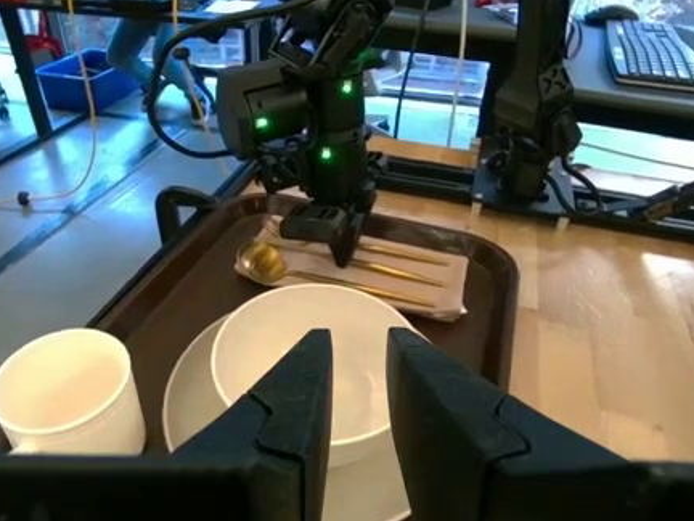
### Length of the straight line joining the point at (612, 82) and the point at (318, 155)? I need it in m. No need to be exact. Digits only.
0.68

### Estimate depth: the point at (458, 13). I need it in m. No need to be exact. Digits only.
0.97

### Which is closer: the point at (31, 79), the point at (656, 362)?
point at (656, 362)

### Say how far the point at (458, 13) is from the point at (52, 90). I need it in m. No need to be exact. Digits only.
2.74

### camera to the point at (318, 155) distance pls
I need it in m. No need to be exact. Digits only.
0.48

